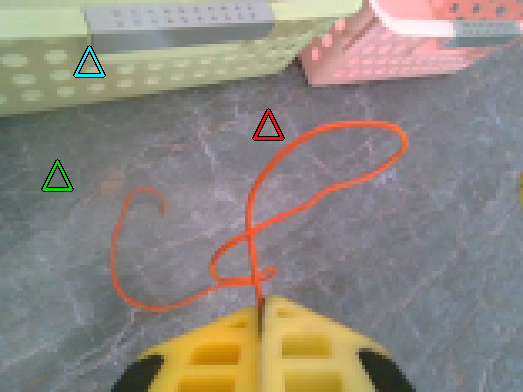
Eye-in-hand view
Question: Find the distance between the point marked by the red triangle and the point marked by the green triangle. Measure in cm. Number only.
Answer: 13.6

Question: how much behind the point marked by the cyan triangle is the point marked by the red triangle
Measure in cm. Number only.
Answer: 8.9

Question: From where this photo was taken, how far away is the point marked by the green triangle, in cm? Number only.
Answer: 17.1

